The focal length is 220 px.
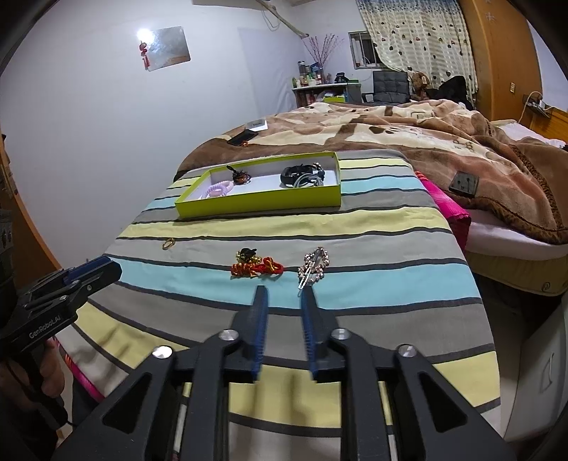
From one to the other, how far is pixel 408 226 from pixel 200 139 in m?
1.805

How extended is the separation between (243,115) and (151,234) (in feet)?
6.319

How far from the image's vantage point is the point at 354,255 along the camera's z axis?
22.0 centimetres

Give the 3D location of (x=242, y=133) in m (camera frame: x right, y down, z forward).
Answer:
(-0.202, -0.529, 1.002)

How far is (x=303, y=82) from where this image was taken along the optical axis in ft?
7.278

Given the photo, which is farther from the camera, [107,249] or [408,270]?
[107,249]

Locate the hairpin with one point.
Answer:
(314,267)

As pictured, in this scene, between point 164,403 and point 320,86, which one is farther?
point 320,86

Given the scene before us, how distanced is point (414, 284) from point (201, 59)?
208.9 centimetres

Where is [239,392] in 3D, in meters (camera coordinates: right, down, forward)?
(-0.032, 0.114, 0.129)

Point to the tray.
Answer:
[259, 204]

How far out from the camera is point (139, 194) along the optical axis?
1341 millimetres

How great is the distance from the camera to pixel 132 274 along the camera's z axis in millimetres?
267

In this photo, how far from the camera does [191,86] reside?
1346mm

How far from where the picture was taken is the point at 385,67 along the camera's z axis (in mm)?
1748

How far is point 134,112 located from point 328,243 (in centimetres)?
165.7

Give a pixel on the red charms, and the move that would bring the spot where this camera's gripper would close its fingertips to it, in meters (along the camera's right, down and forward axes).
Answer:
(256, 267), offset (-0.028, -0.006, 0.099)

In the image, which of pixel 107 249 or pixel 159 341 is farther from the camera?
pixel 107 249

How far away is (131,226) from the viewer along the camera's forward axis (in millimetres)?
394

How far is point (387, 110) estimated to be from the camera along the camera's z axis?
1038mm
